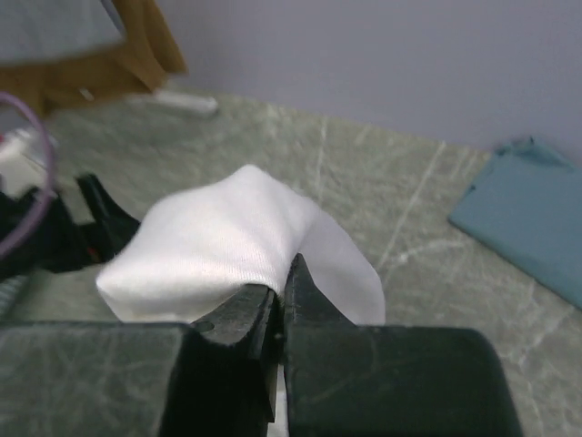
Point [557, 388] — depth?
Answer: 48.7 cm.
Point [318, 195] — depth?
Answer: 64.3 cm.
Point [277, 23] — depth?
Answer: 60.2 cm.
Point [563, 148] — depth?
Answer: 64.2 cm.
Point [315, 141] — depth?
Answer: 70.5 cm.
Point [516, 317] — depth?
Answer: 53.4 cm.
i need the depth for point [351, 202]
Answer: 63.6 cm.
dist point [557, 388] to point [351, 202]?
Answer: 39.9 cm.
